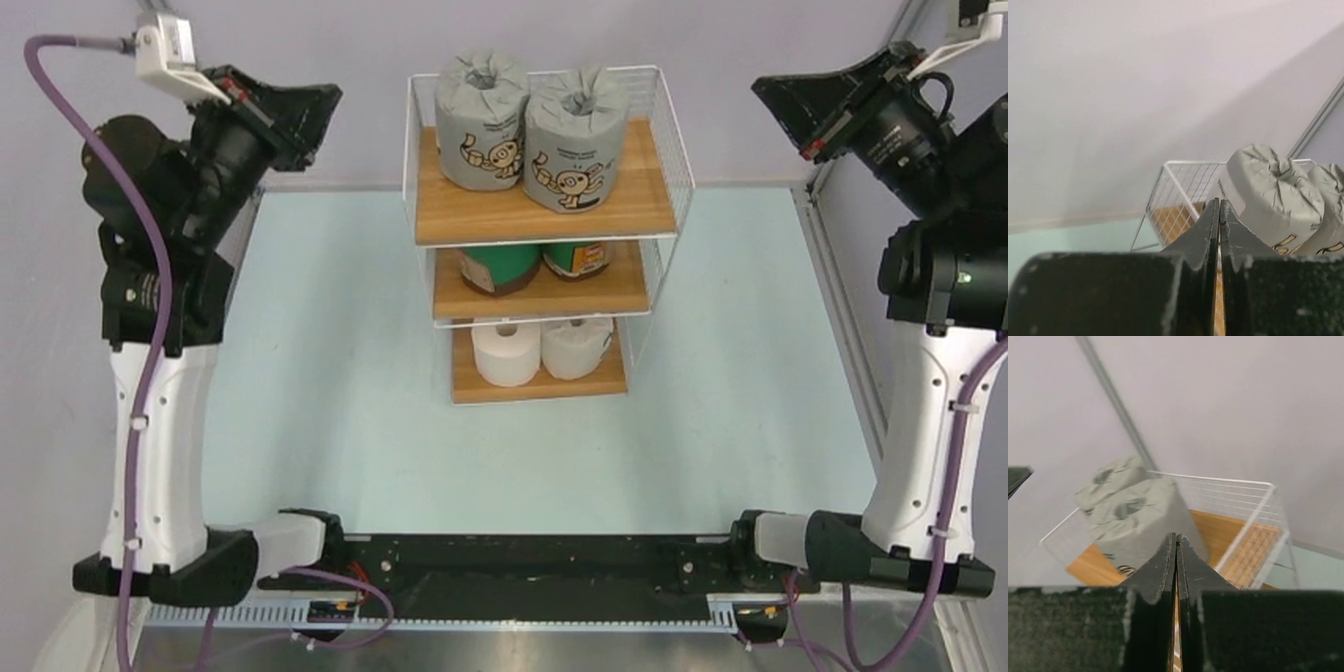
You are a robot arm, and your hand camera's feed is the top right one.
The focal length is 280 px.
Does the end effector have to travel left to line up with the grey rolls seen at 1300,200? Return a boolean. False
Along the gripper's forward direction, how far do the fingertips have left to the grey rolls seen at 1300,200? 0.067 m.
